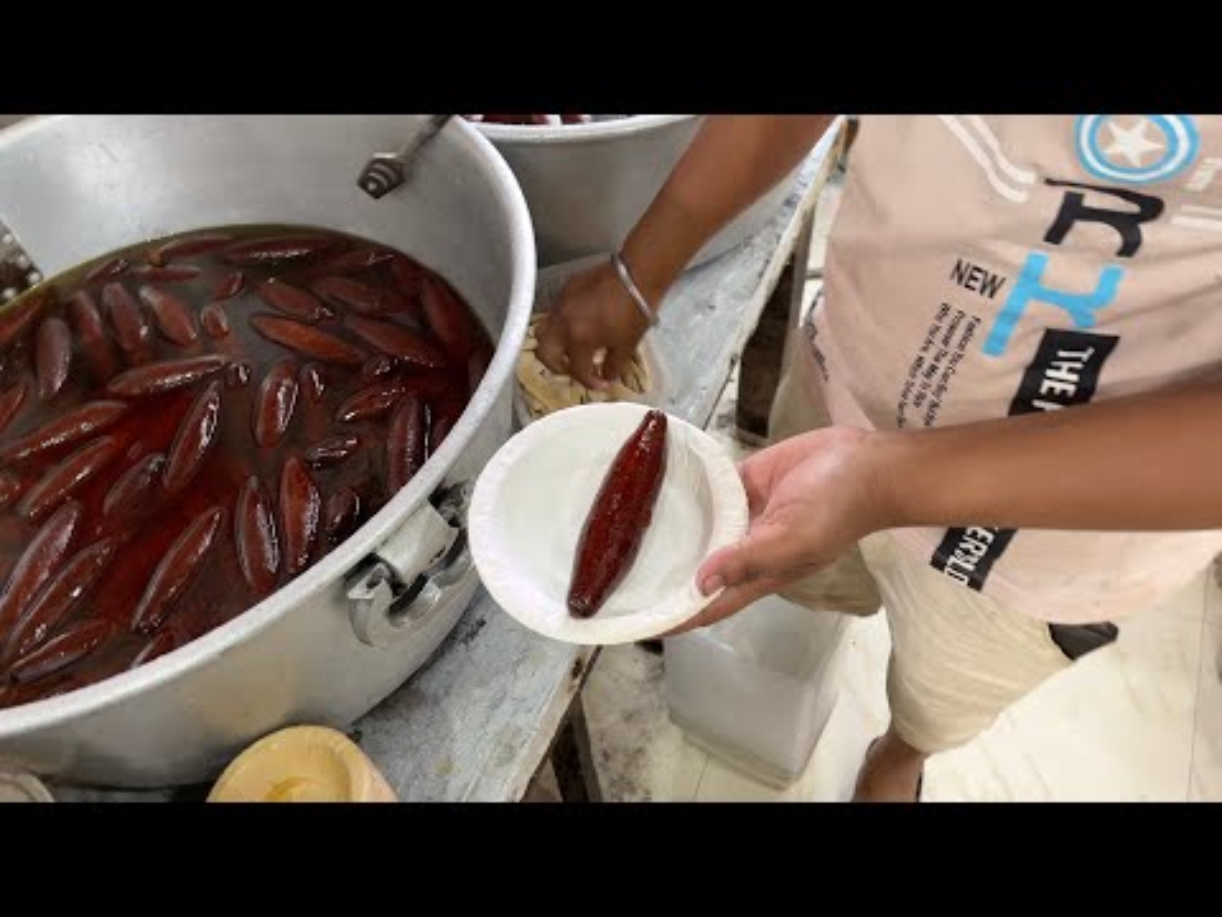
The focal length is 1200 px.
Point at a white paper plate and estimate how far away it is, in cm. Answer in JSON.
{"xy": [558, 510], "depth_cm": 84.6}
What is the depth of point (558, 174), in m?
1.02
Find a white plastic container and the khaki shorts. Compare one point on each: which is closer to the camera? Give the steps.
White plastic container: at (757, 686), depth ~ 128.0 cm
Khaki shorts: at (922, 615), depth ~ 103.3 cm
Depths: 103.3 < 128.0
Answer: khaki shorts
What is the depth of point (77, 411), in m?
0.96
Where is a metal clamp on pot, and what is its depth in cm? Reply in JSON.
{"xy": [413, 571], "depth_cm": 73.1}
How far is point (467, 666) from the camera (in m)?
0.91
